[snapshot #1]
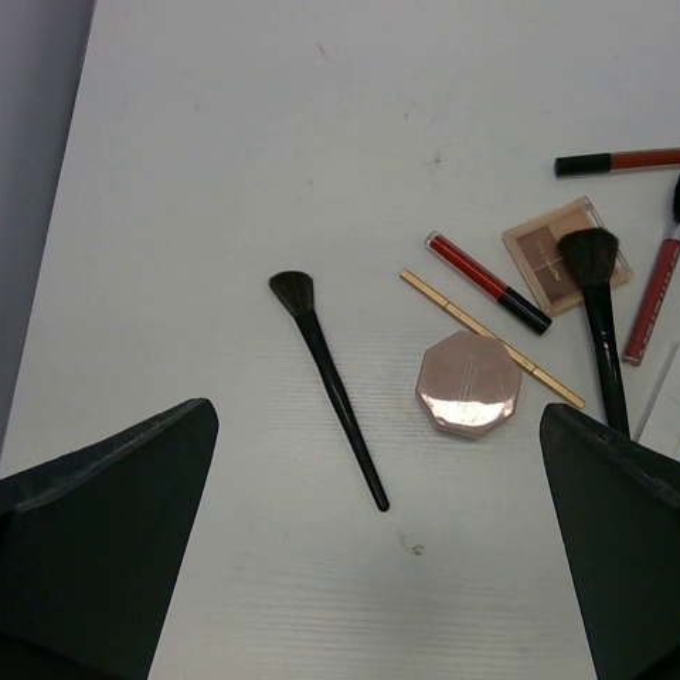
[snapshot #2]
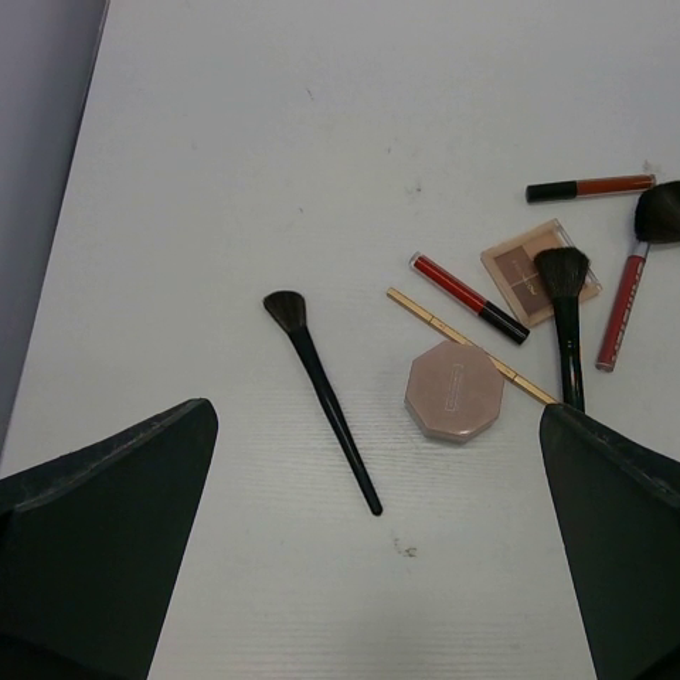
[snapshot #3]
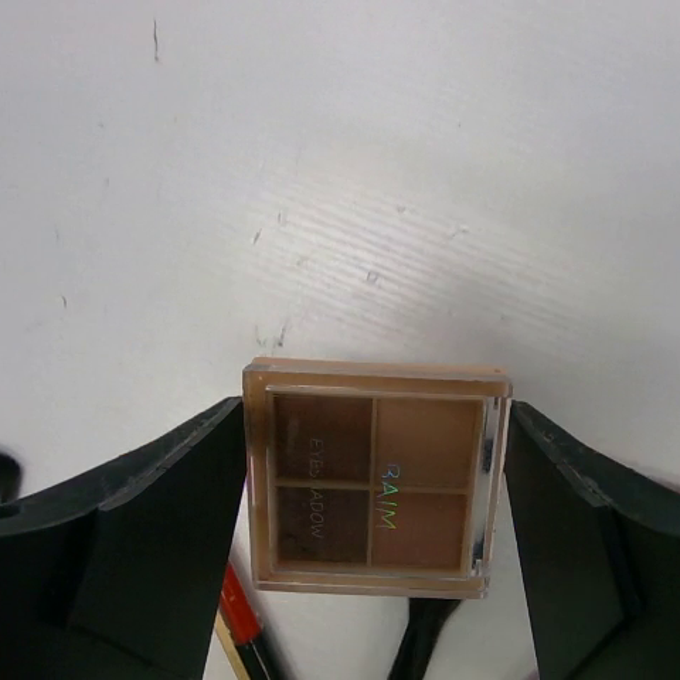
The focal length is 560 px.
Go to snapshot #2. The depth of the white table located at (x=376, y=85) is 0.474 m.
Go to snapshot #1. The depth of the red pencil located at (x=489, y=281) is 0.375 m.
